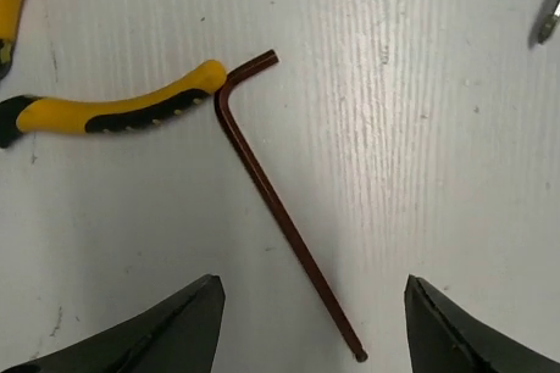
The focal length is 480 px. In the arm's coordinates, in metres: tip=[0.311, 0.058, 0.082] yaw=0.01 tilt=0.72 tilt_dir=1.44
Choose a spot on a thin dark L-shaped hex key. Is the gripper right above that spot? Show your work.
Thin dark L-shaped hex key: pixel (289, 221)
Spot straight below the gripper: (299, 242)
Gap right in the image ≈ -0.004 m
Gap up in the image ≈ 0.010 m
Image right, in the arm's axes = (cos(yaw), sin(yaw)) = (cos(0.01), sin(0.01)) = (1.000, 0.010)
Image up, in the arm's axes = (-sin(yaw), cos(yaw)) = (-0.010, 1.000)
Move = gap right * image right + gap up * image up = -0.004 * (1.000, 0.010) + 0.010 * (-0.010, 1.000) = (-0.004, 0.010) m
New position = tip + move = (0.311, 0.058) + (-0.004, 0.010) = (0.307, 0.068) m
Distance to move = sqrt((-0.004)^2 + 0.010^2) = 0.011 m
Lined up (within 0.02 m)? 0.011 < 0.02, so yes
